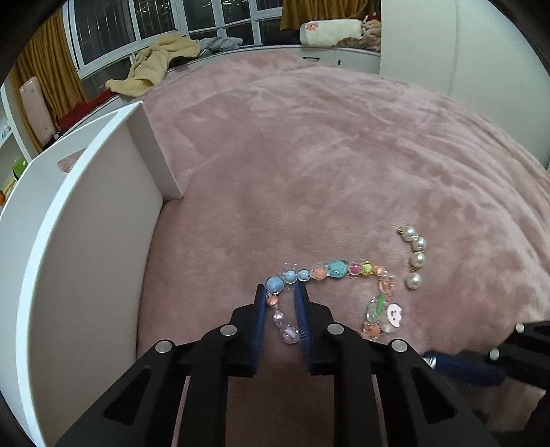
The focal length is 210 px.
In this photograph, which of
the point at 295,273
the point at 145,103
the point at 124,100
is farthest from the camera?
the point at 124,100

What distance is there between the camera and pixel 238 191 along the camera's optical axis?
0.173 m

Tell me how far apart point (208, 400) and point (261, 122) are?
0.274m

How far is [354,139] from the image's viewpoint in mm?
212

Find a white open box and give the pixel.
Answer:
(69,220)

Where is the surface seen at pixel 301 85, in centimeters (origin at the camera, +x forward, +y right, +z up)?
(32.7, 4.5, 29.2)

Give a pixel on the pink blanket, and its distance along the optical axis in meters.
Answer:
[344, 155], 0.193 meters

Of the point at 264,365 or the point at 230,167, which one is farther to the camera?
the point at 230,167

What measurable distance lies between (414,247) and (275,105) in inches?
10.64

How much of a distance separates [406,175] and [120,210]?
24.2 cm

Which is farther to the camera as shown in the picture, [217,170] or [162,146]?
[162,146]

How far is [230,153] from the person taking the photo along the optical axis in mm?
206

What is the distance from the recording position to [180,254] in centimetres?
14.3

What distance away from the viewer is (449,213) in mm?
144

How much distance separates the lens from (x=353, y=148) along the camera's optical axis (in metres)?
0.202

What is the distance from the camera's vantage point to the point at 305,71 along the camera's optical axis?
398 mm

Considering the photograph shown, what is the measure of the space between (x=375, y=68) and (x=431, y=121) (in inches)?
46.72

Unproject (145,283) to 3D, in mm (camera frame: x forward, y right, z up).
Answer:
(132, -98, -34)

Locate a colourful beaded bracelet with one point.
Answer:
(339, 269)

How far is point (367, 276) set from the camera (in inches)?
4.97
